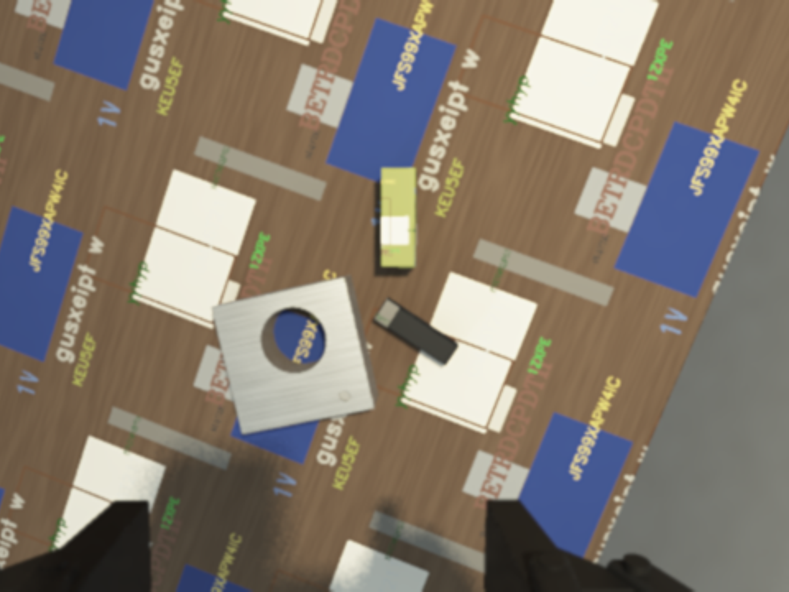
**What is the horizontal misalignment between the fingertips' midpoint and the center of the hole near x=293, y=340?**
5.5 centimetres

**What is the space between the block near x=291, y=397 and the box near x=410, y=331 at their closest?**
0.9 centimetres

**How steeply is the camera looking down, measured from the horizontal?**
84 degrees

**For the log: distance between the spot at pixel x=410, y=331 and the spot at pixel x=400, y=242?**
5.7 centimetres

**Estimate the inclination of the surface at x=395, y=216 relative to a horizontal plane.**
0 degrees

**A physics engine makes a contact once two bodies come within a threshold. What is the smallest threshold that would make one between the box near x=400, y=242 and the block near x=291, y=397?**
2.2 centimetres

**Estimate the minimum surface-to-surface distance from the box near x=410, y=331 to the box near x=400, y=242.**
2.0 centimetres

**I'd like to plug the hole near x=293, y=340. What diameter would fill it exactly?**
3.9 centimetres

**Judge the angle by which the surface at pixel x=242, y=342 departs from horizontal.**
0 degrees

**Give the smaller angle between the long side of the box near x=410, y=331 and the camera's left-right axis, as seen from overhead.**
33 degrees

